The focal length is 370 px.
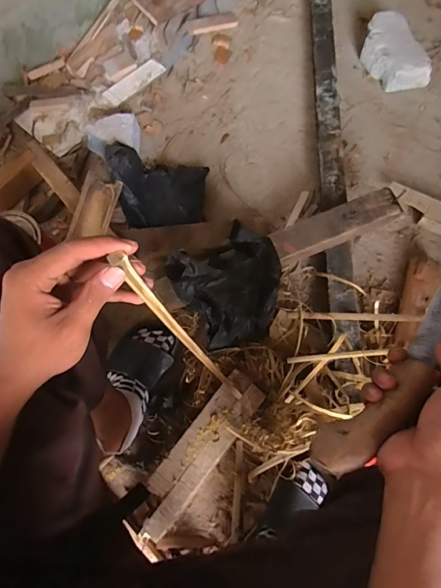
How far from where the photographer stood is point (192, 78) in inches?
39.37

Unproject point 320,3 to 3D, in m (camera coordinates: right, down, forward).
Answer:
(0.274, -0.799, 1.018)

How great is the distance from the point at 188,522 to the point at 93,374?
13.97 inches

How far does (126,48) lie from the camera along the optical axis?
1.03 meters

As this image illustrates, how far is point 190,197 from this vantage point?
2.770 ft

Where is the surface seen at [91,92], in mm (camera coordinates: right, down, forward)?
(-343, -537, 992)

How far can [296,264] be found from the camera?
828mm

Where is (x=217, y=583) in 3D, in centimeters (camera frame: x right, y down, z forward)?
(-0.3, 30.0, 38.8)

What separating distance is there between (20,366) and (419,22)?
131.4 centimetres

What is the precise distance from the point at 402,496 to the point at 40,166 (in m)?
0.88

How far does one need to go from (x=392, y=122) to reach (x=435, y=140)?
116 mm

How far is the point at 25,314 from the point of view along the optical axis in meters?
0.27

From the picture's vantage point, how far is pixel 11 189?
0.83 meters

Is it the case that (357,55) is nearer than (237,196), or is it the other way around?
(237,196)

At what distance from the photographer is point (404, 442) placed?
0.30 meters

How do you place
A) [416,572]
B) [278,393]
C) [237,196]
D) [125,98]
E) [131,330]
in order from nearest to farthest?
[416,572]
[278,393]
[131,330]
[237,196]
[125,98]

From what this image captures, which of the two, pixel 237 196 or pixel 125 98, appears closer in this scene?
pixel 237 196

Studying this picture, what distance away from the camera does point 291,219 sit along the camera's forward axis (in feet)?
2.84

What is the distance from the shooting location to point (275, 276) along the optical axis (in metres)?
0.68

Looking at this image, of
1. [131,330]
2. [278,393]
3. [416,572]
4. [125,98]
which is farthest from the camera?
[125,98]

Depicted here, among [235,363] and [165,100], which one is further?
[165,100]

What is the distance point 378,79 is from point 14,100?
95.3 centimetres

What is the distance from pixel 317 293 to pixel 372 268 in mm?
148
